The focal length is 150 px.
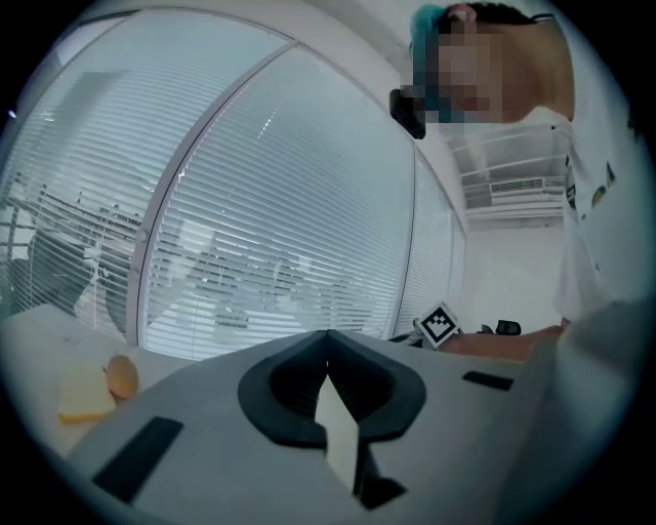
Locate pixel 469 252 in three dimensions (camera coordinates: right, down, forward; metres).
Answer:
(2.439, -0.144, 2.115)

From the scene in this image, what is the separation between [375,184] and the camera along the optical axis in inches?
27.19

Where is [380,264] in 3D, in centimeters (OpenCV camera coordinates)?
(25.1, 1.4, 71.7)

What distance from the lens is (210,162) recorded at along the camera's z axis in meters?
0.317

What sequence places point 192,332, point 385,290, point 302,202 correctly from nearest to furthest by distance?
1. point 192,332
2. point 302,202
3. point 385,290

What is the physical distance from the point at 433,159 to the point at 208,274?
1878mm

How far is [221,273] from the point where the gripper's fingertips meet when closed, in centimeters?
38.4

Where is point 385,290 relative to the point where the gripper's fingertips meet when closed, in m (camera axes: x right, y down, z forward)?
(0.283, 0.097, 0.638)

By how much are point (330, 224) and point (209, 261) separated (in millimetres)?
402

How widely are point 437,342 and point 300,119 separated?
31.18 inches

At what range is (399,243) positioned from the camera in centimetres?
80.1

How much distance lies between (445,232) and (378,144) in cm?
113.4

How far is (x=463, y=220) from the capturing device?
192.5cm

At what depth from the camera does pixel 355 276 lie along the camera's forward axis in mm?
628

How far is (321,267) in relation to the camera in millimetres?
538

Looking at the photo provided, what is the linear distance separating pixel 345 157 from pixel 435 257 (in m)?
1.066

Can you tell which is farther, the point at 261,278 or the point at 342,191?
the point at 342,191

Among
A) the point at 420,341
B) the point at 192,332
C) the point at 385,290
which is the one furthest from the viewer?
the point at 385,290

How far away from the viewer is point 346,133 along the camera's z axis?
23.02 inches

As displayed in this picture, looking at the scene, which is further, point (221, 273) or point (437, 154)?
point (437, 154)

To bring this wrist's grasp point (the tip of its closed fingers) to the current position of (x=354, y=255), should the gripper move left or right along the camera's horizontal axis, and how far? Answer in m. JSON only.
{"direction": "right", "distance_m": 0.097}

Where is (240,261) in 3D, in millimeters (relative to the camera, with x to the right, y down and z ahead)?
(-240, 2, 390)

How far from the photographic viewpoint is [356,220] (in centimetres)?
62.2

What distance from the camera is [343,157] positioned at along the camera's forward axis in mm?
578

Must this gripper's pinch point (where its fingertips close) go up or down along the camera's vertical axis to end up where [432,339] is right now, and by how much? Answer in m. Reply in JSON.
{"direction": "down", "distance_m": 0.103}

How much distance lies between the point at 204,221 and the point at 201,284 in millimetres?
161

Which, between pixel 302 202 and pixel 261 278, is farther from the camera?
pixel 302 202
